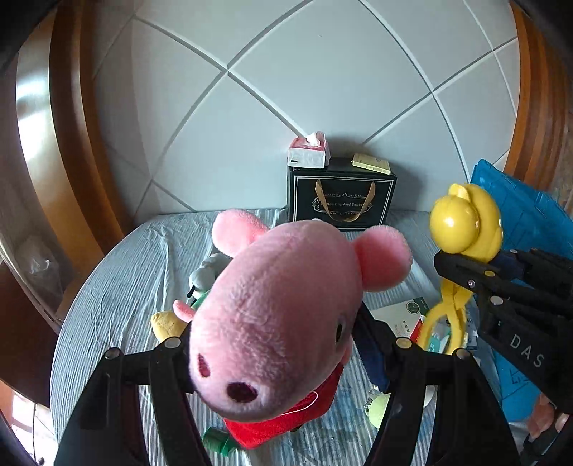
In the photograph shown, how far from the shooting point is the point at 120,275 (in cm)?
47.0

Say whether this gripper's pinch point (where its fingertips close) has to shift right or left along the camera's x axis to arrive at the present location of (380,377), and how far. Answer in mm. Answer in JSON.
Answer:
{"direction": "right", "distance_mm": 36}

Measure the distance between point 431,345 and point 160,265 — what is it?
626 millimetres

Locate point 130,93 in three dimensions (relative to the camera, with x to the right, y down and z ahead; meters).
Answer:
(-0.464, -0.445, 0.416)

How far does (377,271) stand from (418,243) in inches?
23.03

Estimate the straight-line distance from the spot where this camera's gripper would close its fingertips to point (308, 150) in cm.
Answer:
41.5

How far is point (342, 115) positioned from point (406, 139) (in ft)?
0.717

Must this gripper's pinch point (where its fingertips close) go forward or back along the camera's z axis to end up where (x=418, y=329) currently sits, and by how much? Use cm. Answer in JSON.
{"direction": "forward", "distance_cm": 18.6}

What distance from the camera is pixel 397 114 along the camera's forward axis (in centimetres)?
50.3

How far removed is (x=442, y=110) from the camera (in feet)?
1.540

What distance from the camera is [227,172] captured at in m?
0.623

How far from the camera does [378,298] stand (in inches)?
17.23

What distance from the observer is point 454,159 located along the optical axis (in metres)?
0.572

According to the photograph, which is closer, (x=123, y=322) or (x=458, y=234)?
(x=458, y=234)

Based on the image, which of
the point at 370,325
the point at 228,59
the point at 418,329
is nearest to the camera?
the point at 370,325

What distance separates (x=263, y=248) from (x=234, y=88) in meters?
0.569

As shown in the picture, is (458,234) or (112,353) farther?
(458,234)

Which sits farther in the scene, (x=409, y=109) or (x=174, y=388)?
(x=409, y=109)

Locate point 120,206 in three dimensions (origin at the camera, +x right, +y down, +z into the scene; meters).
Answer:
(-0.583, -0.128, 0.609)

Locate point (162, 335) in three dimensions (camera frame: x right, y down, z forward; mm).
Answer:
(-179, 134, 262)

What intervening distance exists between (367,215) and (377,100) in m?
0.336

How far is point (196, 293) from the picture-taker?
40.0cm

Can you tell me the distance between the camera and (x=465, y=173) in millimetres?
602

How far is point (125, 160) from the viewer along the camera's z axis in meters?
0.555

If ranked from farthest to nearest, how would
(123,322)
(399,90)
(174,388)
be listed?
1. (399,90)
2. (123,322)
3. (174,388)

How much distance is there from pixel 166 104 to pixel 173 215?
36.8cm

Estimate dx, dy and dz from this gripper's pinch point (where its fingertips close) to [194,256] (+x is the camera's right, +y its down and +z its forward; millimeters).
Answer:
(-233, 1, 399)
